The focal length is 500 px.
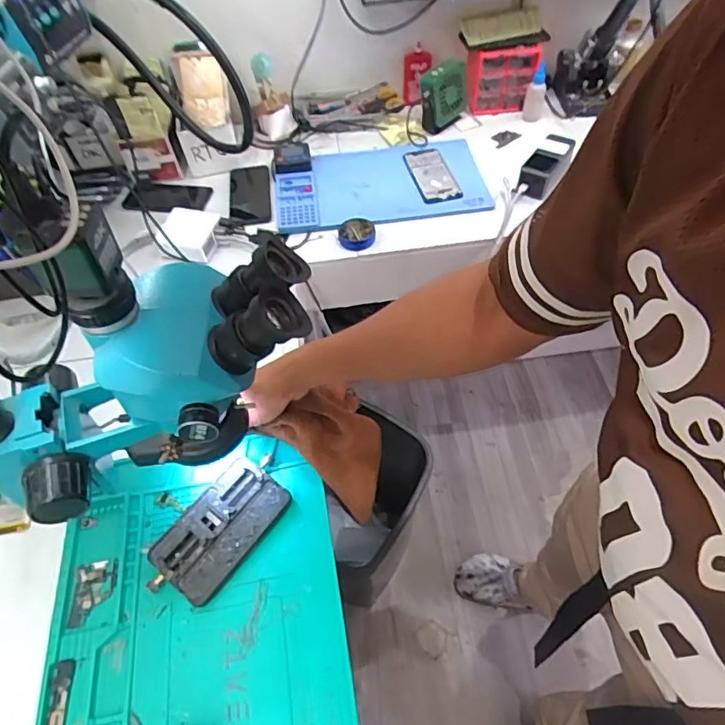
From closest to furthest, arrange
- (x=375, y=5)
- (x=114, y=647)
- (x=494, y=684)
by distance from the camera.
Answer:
(x=114, y=647), (x=375, y=5), (x=494, y=684)

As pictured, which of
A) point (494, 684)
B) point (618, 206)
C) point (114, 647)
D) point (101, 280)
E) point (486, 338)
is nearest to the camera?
point (618, 206)

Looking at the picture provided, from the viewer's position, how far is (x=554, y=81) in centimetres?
106.8

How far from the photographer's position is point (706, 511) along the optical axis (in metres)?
0.276

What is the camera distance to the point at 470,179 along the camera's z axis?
90.8cm

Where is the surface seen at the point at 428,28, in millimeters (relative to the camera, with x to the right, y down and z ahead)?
(130, -659, 993)

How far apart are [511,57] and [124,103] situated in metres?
0.719

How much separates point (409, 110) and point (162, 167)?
0.499 meters

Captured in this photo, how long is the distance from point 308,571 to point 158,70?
0.893 meters

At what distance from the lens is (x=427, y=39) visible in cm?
101.9

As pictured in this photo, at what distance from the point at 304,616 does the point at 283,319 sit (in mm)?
330

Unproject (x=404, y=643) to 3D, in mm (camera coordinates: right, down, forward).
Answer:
(98, 661, 1181)

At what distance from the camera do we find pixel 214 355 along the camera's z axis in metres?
0.393

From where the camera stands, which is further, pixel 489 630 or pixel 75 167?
pixel 489 630

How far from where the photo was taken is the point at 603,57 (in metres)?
0.974

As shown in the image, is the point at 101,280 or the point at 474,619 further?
the point at 474,619

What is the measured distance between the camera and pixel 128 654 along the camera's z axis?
1.655ft

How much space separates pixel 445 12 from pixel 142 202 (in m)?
0.676

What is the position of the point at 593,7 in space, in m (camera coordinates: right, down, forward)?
(0.419, -0.646, 0.915)

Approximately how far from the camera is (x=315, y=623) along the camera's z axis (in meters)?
0.518

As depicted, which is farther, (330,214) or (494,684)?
(494,684)

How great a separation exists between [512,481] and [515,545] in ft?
0.592

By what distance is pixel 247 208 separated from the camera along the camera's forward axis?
101.2cm
